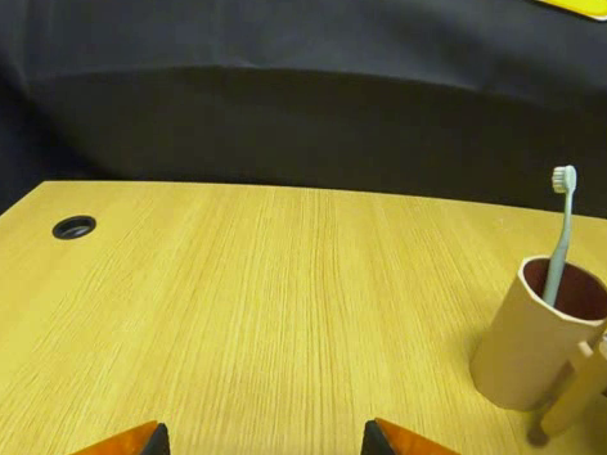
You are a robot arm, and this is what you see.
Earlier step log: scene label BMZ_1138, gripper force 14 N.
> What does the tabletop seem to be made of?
It seems to be made of wood or a wood-look laminate.
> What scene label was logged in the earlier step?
BMZ_1138
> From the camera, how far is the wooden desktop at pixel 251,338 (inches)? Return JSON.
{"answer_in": 11.9}
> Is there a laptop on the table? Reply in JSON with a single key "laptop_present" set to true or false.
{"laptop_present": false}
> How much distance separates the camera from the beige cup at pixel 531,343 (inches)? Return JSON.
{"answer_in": 8.6}
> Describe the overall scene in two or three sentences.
A light wood-grain table stands in front of a dark, cloth-like backdrop, with a round black fitting near its far left corner. On the right, a tan cup with a handle holds a pale toothbrush. Two orange and black gripper fingertips show at the bottom edge.
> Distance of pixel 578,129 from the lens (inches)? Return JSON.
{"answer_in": 18.6}
